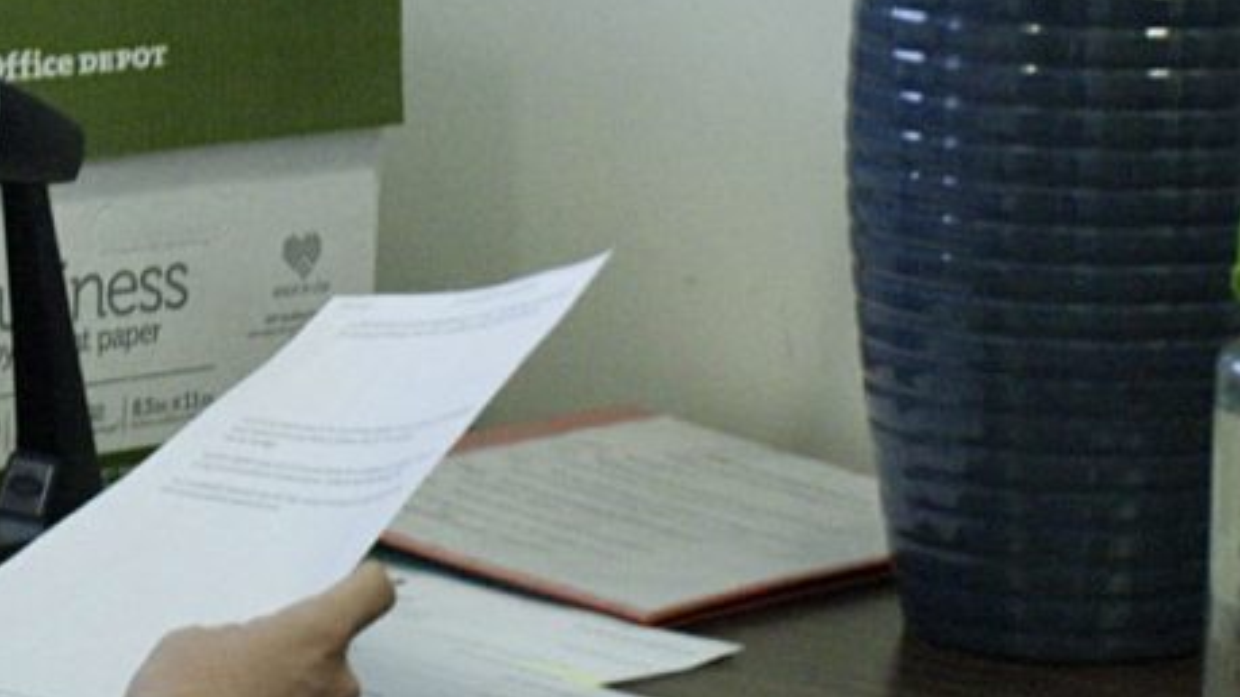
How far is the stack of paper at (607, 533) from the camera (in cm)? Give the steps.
Opposite edges: (442, 464), (879, 577)
Actual span ≈ 20.1 cm
Span in the image = √((879 - 442)² + (577 - 464)²) = 451 px
Focal length ≈ 3890 px
Distance from the camera = focal length · actual span / span in the image = 3890 · 20.1 / 451 = 173.4 cm
